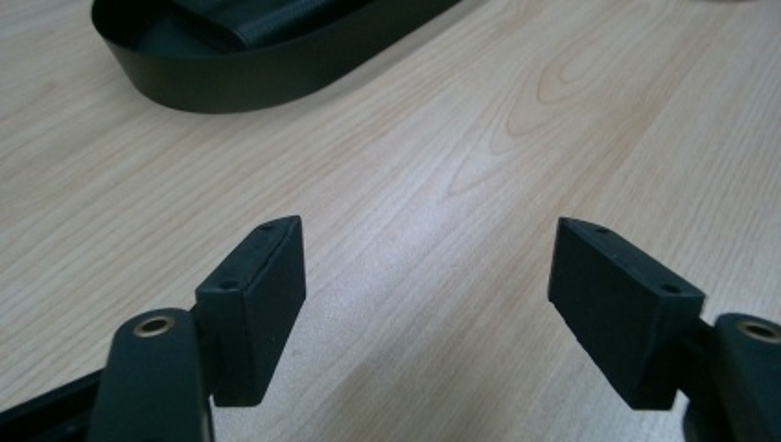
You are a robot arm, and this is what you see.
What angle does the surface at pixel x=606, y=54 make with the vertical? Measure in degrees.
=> 90°
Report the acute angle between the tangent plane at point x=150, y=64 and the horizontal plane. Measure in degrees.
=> 89°
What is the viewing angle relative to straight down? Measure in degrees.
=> 36°
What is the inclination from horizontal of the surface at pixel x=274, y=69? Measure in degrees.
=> 88°
